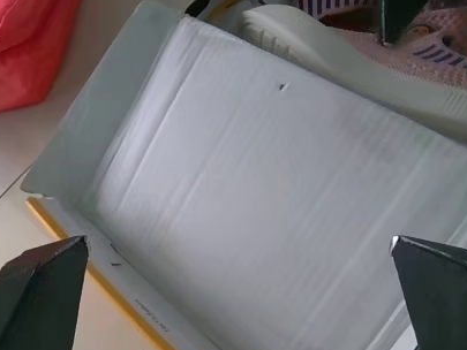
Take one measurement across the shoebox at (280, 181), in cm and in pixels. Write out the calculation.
True size ≈ 14.3 cm
Edges: (145, 332), (358, 96)
Size in pixels = √((358 - 145)² + (332 - 96)²) = 318 px
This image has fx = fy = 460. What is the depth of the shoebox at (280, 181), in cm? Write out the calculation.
Distance from the camera = focal length × true size / size in pixels = 460 × 14.3 / 318 = 20.7 cm
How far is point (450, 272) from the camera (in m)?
0.081
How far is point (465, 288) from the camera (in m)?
0.076
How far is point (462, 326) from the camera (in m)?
0.076
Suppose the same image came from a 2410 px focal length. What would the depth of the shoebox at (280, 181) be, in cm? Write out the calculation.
Distance from the camera = focal length × true size / size in pixels = 2410 × 14.3 / 318 = 108.4 cm
